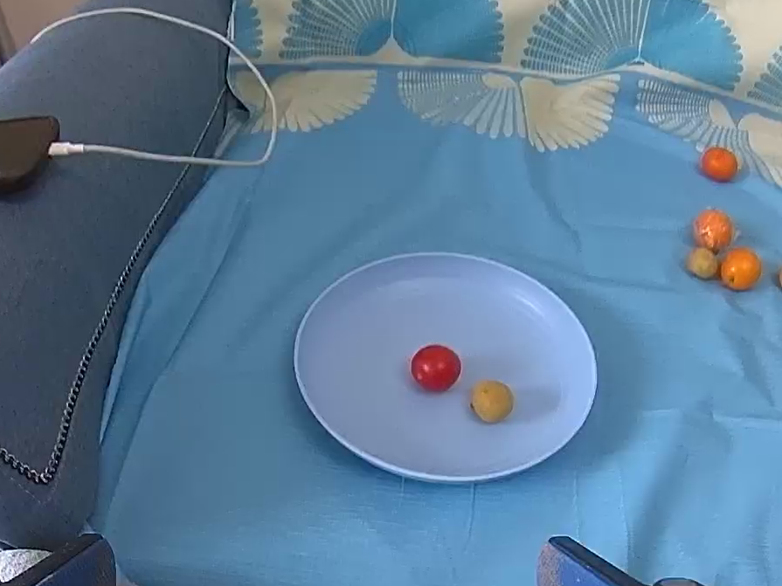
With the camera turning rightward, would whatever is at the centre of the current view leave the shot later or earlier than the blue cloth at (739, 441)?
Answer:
Earlier.
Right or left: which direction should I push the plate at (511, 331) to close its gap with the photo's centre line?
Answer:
Left.
